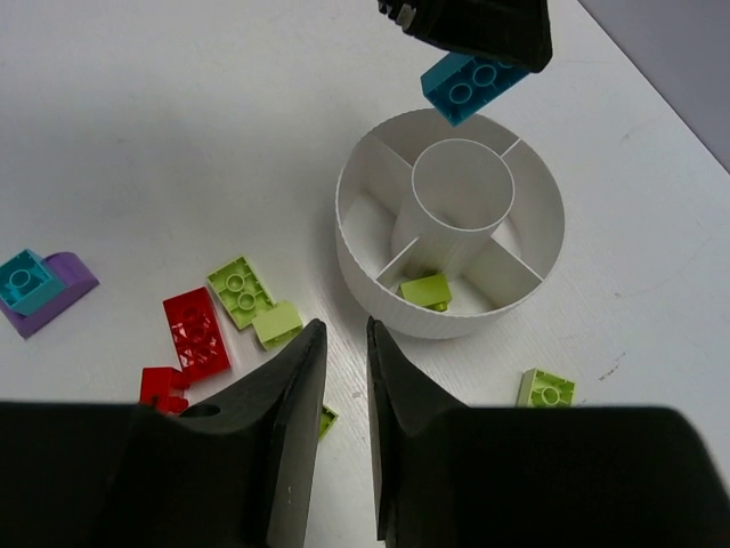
Reading the image from its right edge, does the cyan lego @ (462, 82) come later than the red studded plastic brick @ (191, 314)?
No.

Filling the blank in 'the lime green lego @ (234, 282) is to the ___ of the cyan lego @ (462, 82)', which word makes it true, right or left?
Left.

Coming at the red studded plastic brick @ (191, 314) from the side nearest the gripper: is that from the left or right in the image?
Right.

To bring the lime green lego @ (234, 282) to the middle of the view, should the image content be dragged left or right?
Right.

